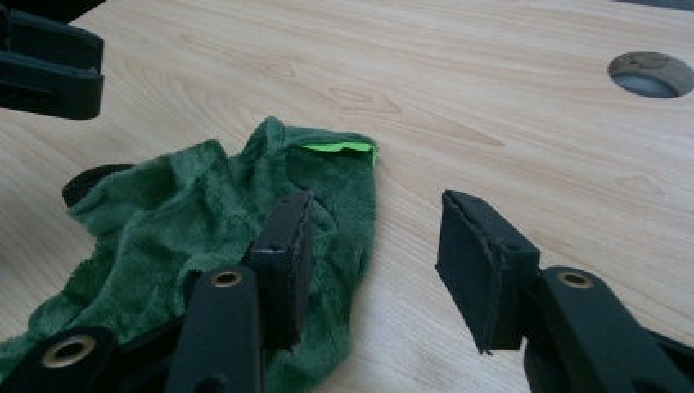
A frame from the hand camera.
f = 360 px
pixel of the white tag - Not visible.
pixel of the fleece - (205, 205)
depth of point (108, 176) - 19 cm.
